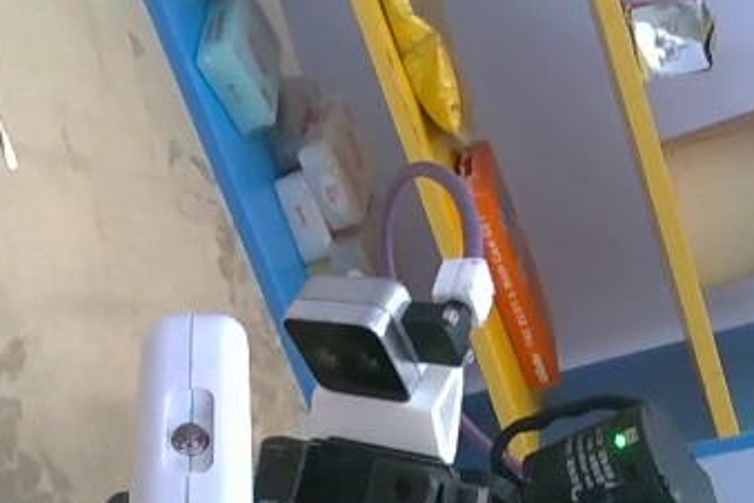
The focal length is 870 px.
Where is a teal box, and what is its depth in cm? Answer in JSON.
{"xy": [241, 50], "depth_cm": 61.1}
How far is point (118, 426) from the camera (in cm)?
43.1
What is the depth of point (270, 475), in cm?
31.2
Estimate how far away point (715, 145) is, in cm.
56.3
